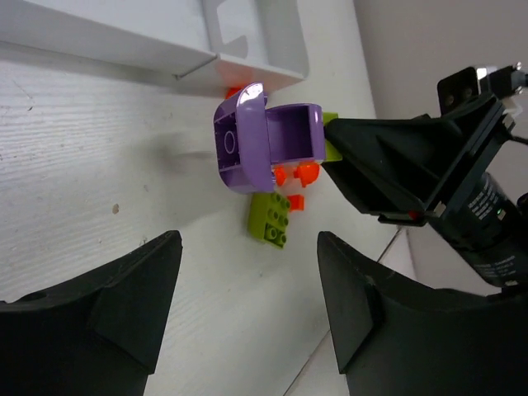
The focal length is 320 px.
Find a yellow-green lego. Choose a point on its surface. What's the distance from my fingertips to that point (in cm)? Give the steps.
Where the fingertips would meet: pixel (253, 237), depth ≈ 14.9 cm
Yellow-green lego: pixel (268, 220), depth ≈ 27.3 cm
Ahead = object depth - fingertip depth = 27.3 - 14.9 = 12.4 cm
Right of the fingertips ≈ 0.8 cm
Down from the fingertips ≈ -0.1 cm
Distance = sqrt(ahead^2 + right^2 + down^2) = sqrt(12.4^2 + 0.8^2 + (-0.1)^2) = 12.4 cm
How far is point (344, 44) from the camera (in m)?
0.538
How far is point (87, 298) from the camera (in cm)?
7.3
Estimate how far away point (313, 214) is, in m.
0.378
